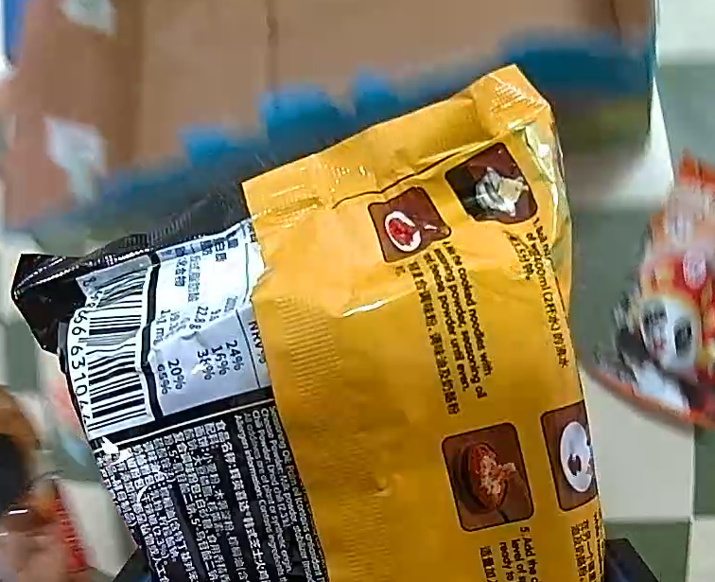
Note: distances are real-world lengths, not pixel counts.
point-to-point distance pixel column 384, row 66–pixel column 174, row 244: 20.3cm
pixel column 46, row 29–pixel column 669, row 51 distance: 36.2cm
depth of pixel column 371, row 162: 11.2cm
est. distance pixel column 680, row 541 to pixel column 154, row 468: 22.2cm
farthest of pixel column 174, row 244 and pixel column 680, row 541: Pixel column 680, row 541
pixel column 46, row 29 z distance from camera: 32.2cm
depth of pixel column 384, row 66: 28.0cm
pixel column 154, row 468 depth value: 9.8cm
